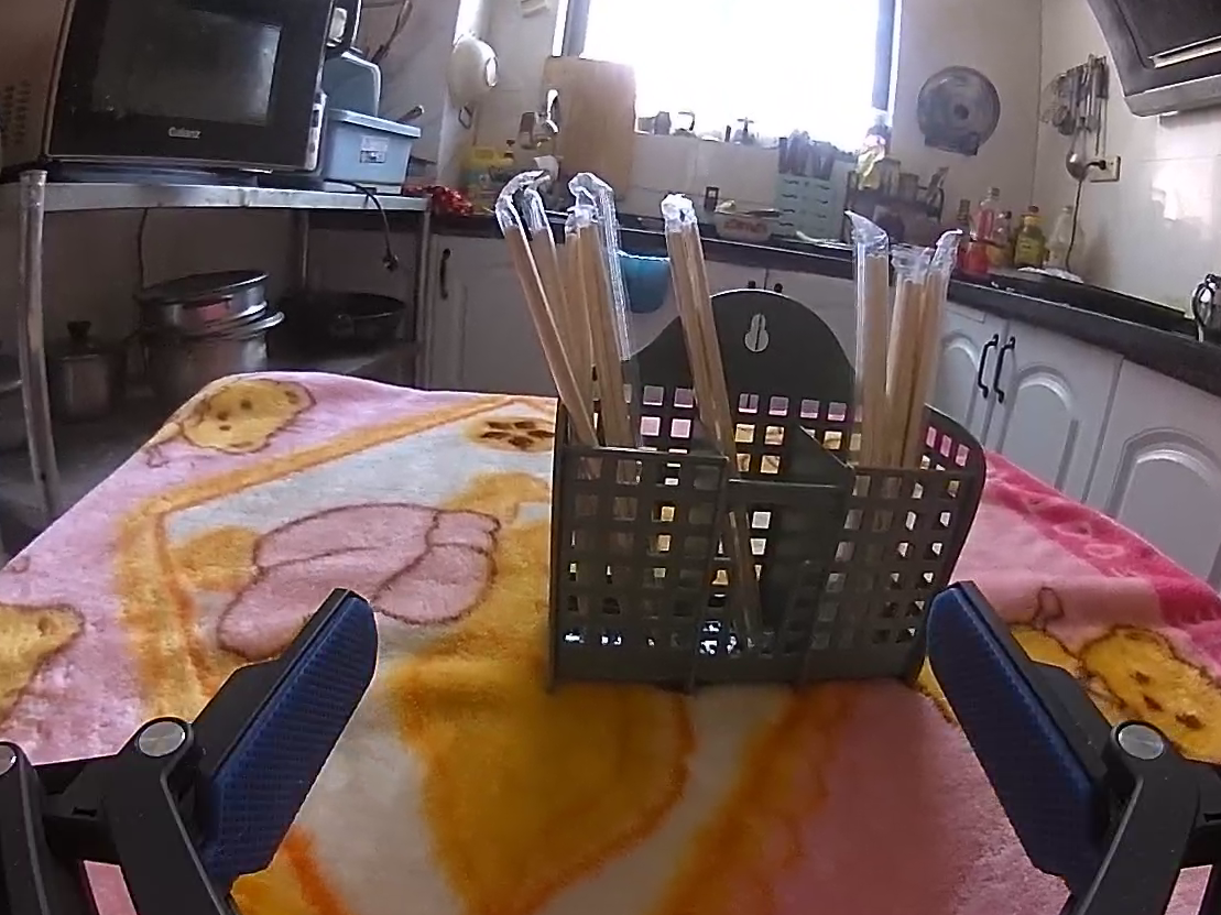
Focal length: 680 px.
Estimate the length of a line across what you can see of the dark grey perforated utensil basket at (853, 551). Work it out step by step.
Actual span ~ 17.4 cm
Edges: (762, 682), (775, 294)
Span in pixels = sqrt((775 - 762)**2 + (682 - 294)**2) = 388 px
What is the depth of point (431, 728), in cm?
22.8
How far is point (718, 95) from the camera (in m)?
2.079
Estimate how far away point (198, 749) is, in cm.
6.1
